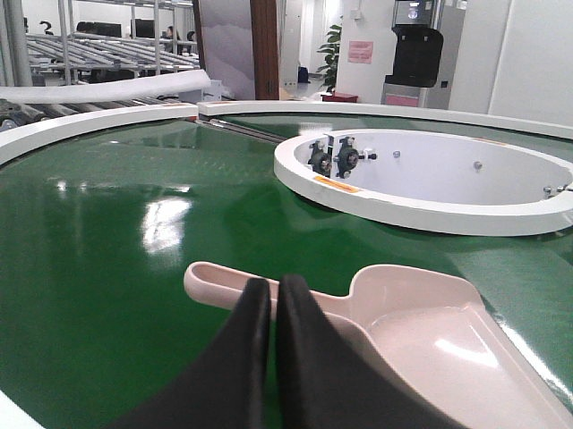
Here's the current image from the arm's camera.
Between the dustpan located at x=430, y=332 and the spot at x=502, y=94, the one lying at greater depth is the spot at x=502, y=94.
Along the camera's viewing axis, the spot at x=132, y=112 is 1213 mm out.
The spot at x=307, y=352 appears at a camera distance of 86 mm.
The estimated depth of the spot at x=254, y=153 from the camera is 1003 mm.
